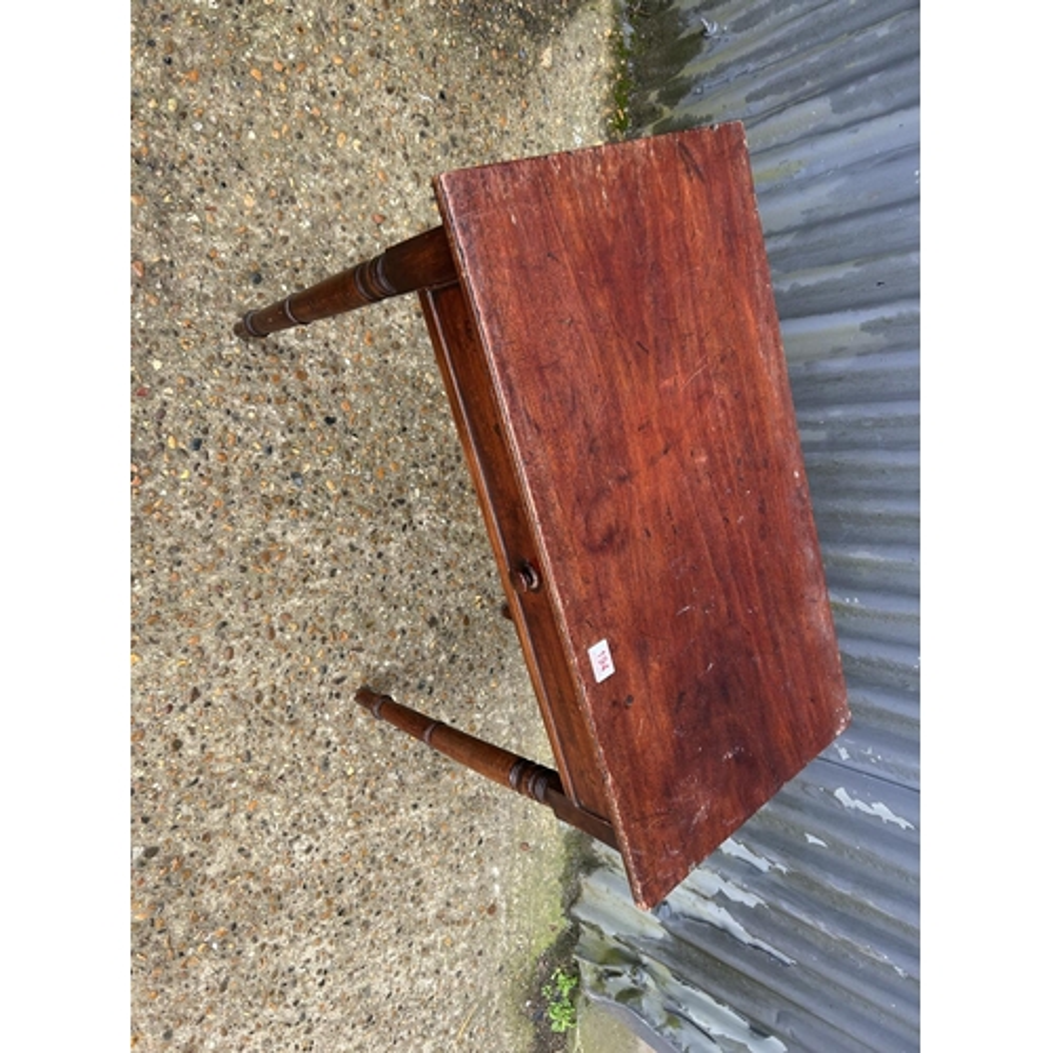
direct distance the point at (769, 64)–the turned table leg seen at (487, 761) - 1.5 meters
Distance (the point at (388, 799), the point at (809, 123)) - 1.5 meters
extra depth of the point at (388, 799) over the turned table leg seen at (487, 761) - 0.5 meters
